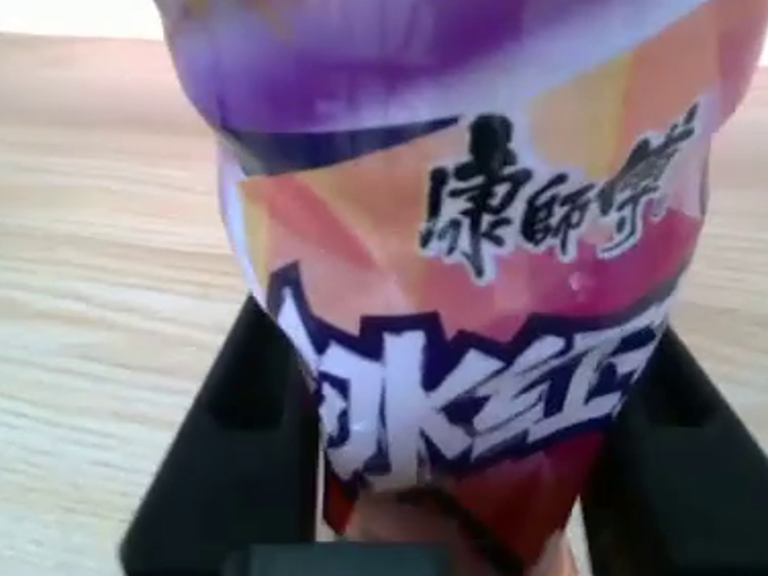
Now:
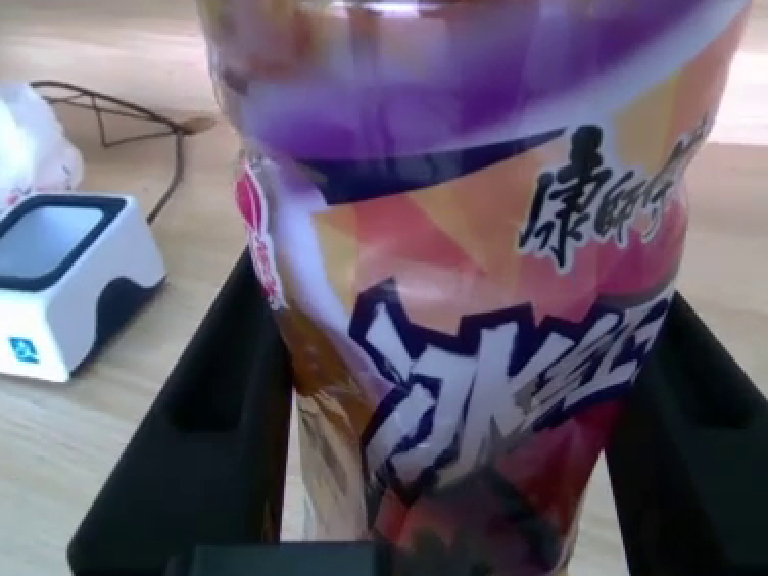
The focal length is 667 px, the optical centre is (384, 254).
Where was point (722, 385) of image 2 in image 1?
on the gripper
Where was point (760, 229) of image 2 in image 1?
[750, 181]
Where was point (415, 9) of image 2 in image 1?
moved
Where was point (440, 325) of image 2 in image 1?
moved
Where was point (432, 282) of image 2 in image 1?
moved
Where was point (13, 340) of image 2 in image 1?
out of view
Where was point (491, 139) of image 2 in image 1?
moved
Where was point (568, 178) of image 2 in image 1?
on the gripper
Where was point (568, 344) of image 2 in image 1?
on the gripper
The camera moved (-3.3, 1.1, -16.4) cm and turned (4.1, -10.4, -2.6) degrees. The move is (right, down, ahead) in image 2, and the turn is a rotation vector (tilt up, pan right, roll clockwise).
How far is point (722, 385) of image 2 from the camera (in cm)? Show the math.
Match in image 1: it moves with the camera, so can't triangulate
Estimated depth: about 8.5 cm
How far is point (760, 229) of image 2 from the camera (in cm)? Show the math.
Match in image 1: (750, 181)
Lens distortion: small
With the camera's turn undone = (750, 181) rotated by (-4.1, 10.4, 2.6) degrees = (927, 244)
Disparity in x = 927 - 760 = 167 px
Pixels from centre = 927 - 384 = 543 px
Depth = (focal length * move right - pixels from centre * move ahead) / disparity = (667 * (-3.3) - 543 * (-16.4)) / 167 = (-2201.1 - (-8905.2)) / 167 = 6704.1 / 167 = 40.1 cm
